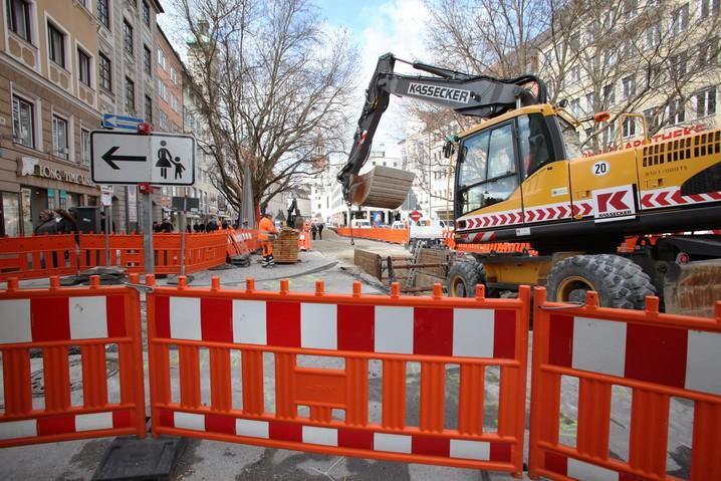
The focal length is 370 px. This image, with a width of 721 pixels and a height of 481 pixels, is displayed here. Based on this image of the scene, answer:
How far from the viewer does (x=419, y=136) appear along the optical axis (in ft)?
88.7

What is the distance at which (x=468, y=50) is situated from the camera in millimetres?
17609

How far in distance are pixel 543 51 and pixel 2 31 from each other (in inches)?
854

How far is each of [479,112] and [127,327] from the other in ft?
20.6

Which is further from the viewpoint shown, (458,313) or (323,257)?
(323,257)

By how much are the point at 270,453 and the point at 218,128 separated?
2539 cm

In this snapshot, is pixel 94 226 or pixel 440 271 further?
pixel 94 226

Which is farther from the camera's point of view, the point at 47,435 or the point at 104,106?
the point at 104,106

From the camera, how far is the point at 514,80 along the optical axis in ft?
20.6

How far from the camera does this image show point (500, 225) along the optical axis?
5.55 meters

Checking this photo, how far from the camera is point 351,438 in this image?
2242 millimetres

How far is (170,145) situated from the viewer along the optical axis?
402 cm

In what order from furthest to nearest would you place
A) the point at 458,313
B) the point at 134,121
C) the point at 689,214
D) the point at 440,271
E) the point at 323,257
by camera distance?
the point at 323,257 > the point at 440,271 > the point at 134,121 > the point at 689,214 > the point at 458,313

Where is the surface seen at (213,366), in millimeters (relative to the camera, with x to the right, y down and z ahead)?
(-940, 802, 2346)

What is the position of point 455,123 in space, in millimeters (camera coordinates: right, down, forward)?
(5948, -7364, 23016)

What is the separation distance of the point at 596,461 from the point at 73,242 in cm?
1191

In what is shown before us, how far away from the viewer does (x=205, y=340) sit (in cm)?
237

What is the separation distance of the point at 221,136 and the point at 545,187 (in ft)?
82.3

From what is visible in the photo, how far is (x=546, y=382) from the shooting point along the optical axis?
2.07 m

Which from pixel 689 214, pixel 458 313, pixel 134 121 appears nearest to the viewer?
pixel 458 313

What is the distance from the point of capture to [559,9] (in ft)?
48.1

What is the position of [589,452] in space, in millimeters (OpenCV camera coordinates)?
(1252, 1156, 2004)

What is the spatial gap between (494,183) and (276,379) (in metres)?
4.61
